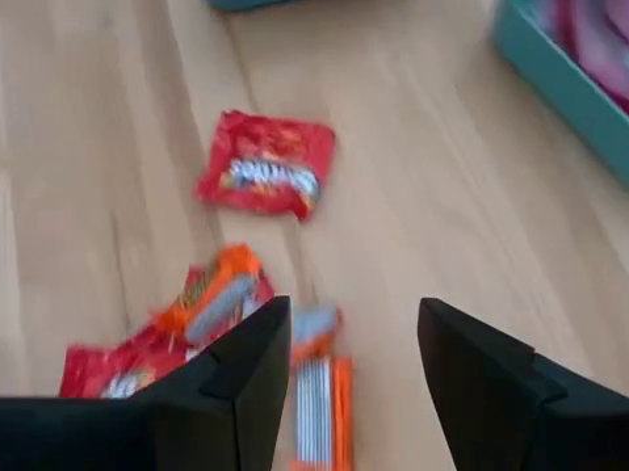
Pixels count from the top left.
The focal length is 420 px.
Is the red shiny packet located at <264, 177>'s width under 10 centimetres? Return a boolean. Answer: true
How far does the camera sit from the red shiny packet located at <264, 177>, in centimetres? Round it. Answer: Roughly 28 centimetres.
